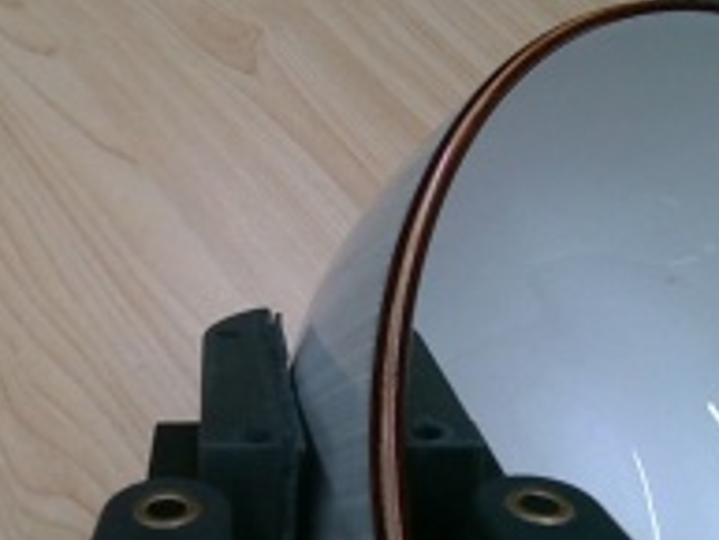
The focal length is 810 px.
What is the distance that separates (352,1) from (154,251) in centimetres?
15.9

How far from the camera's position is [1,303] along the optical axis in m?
0.23

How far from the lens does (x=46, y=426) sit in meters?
0.21

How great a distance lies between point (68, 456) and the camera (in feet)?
0.69

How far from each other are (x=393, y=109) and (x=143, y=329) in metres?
0.14

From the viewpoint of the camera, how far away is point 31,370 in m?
0.22

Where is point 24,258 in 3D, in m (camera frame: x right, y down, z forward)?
(-0.106, -0.004, 0.245)

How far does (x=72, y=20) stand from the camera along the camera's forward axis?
31.7cm

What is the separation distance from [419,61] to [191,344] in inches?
6.39

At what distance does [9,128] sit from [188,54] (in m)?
0.08

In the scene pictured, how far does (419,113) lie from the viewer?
31.9 cm

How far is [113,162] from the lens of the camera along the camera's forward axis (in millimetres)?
277

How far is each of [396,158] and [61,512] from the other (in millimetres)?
171

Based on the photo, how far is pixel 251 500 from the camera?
0.246 feet

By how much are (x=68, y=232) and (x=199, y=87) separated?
8.4cm

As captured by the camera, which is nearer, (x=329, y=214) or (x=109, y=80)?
(x=329, y=214)

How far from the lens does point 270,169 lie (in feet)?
0.94

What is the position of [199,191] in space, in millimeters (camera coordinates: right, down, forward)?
(-55, -27, 275)

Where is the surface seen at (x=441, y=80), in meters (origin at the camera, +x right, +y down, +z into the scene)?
(0.031, -0.075, 0.333)
